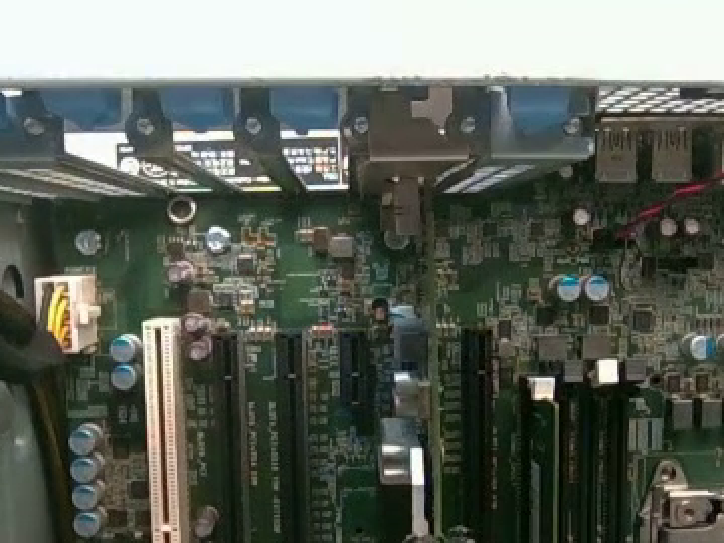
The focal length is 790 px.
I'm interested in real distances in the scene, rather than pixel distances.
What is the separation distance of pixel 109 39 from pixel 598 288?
18.7 centimetres

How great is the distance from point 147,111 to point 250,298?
4.61 inches

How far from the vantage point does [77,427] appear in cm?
26.2

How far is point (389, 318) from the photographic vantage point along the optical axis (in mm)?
264

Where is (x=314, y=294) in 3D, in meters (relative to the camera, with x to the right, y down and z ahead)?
(-0.015, 0.008, 0.264)

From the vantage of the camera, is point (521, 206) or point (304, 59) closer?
point (304, 59)

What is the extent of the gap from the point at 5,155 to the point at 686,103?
17.0 centimetres

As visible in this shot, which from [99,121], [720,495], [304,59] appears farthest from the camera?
[720,495]

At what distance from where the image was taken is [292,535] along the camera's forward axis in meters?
0.263

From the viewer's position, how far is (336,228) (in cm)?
26.4

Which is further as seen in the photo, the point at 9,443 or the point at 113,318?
the point at 113,318

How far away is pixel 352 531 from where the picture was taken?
0.873 feet

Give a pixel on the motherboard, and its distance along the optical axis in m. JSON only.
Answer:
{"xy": [704, 274], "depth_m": 0.265}

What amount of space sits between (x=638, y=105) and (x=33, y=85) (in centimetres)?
16.0

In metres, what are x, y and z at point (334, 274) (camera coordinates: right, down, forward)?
(-0.009, 0.001, 0.264)

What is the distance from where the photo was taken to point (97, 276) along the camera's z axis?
0.861ft

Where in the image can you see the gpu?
[409, 423]

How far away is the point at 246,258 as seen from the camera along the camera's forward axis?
0.262 meters

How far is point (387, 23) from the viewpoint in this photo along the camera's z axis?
114mm
